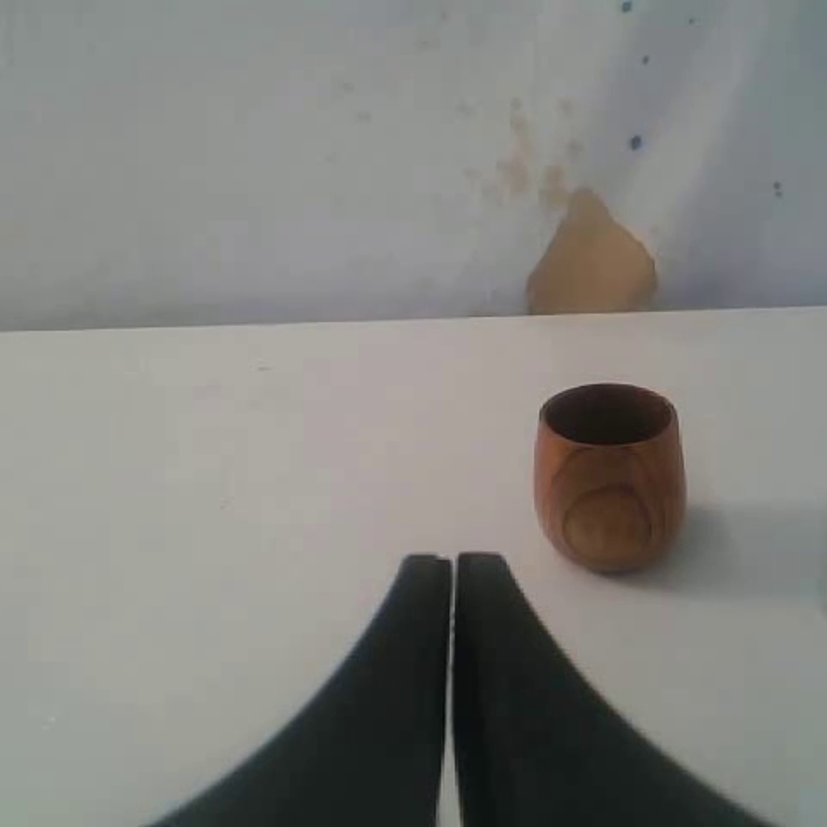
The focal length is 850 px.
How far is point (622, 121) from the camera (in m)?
0.698
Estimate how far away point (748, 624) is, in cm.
38.5
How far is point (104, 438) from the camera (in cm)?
60.5
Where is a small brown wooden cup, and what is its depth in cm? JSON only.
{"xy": [607, 460], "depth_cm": 38.6}
